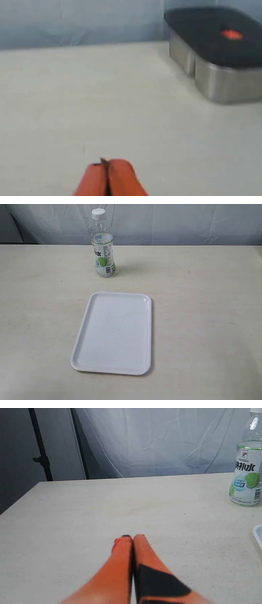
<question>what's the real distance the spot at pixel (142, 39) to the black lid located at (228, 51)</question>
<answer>about 281 mm</answer>
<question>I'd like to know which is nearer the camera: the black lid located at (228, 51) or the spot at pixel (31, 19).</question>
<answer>the black lid located at (228, 51)</answer>
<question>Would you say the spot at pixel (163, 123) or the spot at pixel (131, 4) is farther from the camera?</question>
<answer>the spot at pixel (131, 4)</answer>
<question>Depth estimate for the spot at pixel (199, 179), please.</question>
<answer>about 385 mm</answer>
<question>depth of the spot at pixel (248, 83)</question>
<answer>about 507 mm</answer>
